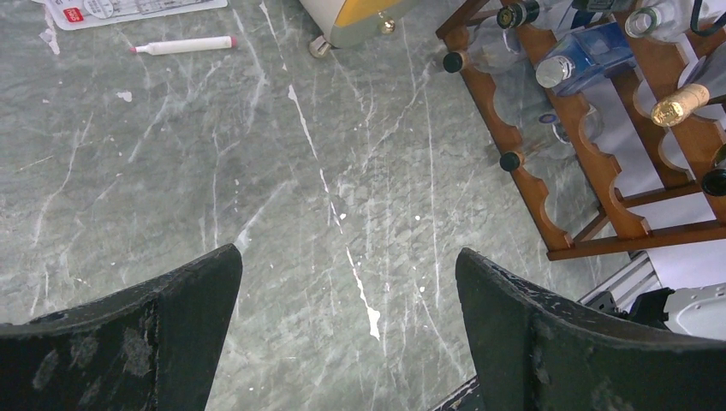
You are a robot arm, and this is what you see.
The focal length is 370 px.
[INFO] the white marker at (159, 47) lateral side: Left
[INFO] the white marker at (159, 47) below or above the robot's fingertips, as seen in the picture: Above
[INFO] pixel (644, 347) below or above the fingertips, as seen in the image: Below
